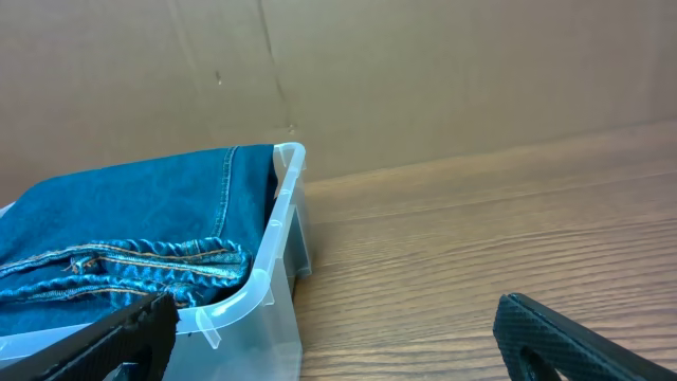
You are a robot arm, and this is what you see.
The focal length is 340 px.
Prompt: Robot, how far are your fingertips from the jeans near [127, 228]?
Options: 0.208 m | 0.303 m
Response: 0.303 m

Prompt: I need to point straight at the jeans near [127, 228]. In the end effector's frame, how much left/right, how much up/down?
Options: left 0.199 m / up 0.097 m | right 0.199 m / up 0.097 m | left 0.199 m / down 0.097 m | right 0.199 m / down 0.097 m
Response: left 0.199 m / down 0.097 m

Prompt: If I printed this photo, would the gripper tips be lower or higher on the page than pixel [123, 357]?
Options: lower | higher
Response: higher

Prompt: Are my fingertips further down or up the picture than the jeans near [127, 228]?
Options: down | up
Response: down

